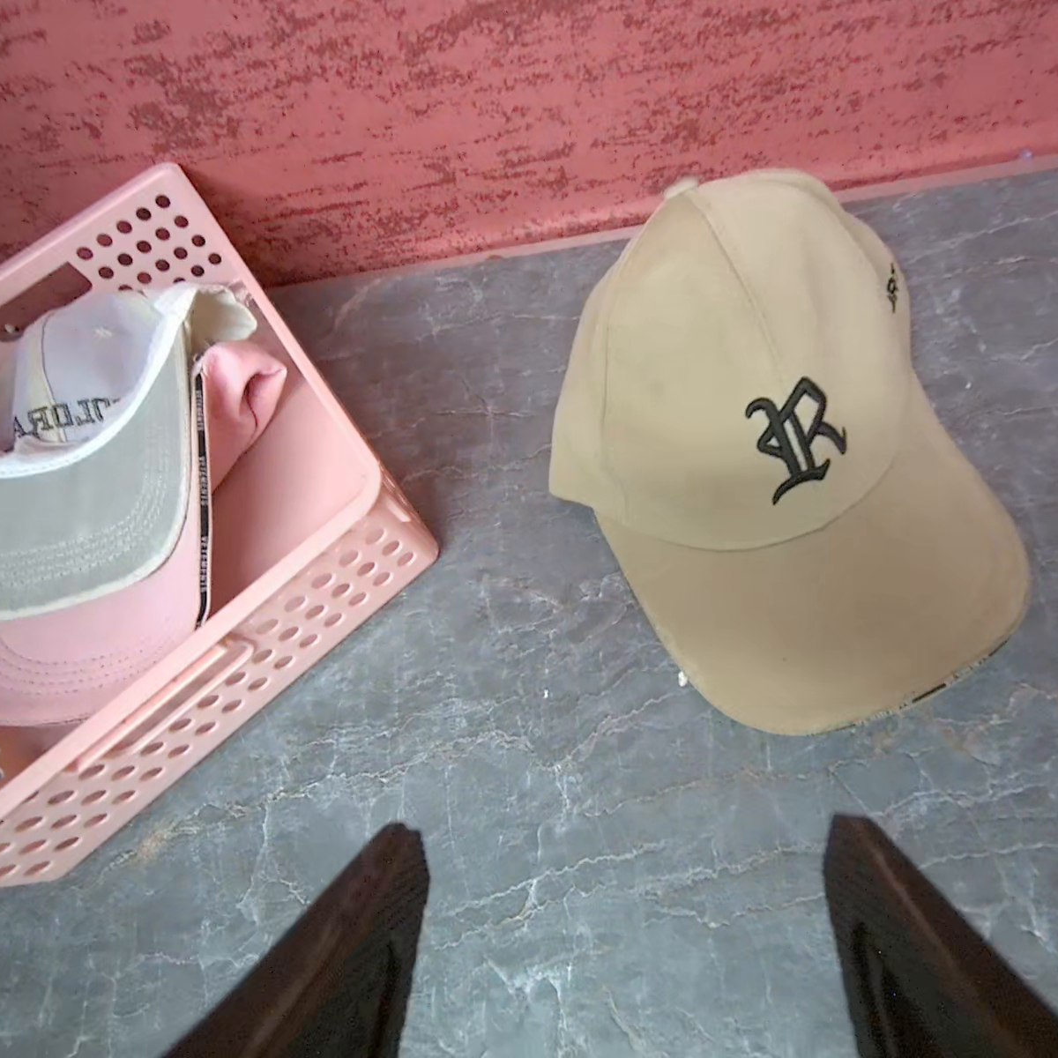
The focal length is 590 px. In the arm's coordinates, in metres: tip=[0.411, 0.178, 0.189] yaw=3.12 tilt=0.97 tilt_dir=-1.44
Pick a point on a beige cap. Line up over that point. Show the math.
Beige cap: pixel (813, 538)
Going straight down, the gripper lands at: (708, 858)
Error right in the picture ≈ 0.056 m
Error up in the picture ≈ 0.116 m
Picture right, in the arm's axes = (cos(yaw), sin(yaw)) = (cos(3.12), sin(3.12)) = (-1.000, 0.022)
Picture up, in the arm's axes = (-sin(yaw), cos(yaw)) = (-0.022, -1.000)
Move = error right * picture right + error up * picture up = 0.056 * (-1.000, 0.022) + 0.116 * (-0.022, -1.000) = (-0.059, -0.115) m
New position = tip + move = (0.411, 0.178) + (-0.059, -0.115) = (0.352, 0.063) m
Distance to move = sqrt((-0.059)^2 + (-0.115)^2) = 0.129 m
Lined up to begin with (within 0.02 m)? 0.129 >= 0.02, so no
